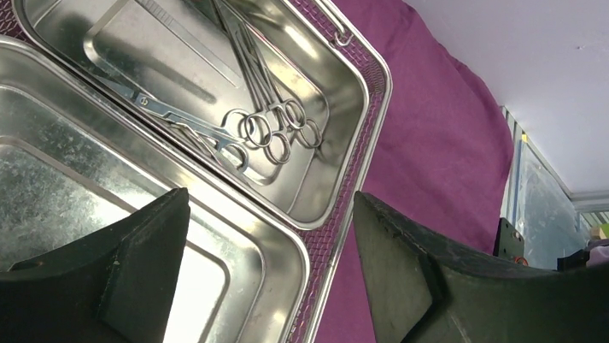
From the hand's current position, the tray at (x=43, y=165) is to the left.
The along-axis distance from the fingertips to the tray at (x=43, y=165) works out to 0.049 m.
